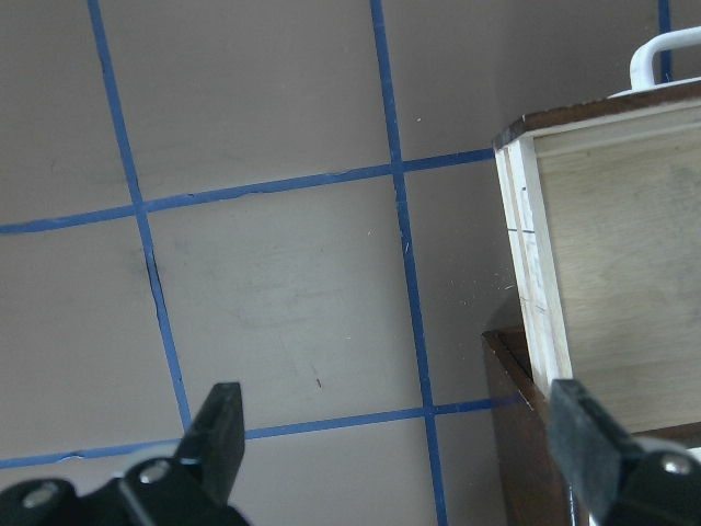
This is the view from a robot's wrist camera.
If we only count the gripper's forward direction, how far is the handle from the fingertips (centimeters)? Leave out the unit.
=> 17.4
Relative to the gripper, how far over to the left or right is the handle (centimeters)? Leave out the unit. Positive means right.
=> +17.5
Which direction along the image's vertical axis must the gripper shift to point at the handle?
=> up
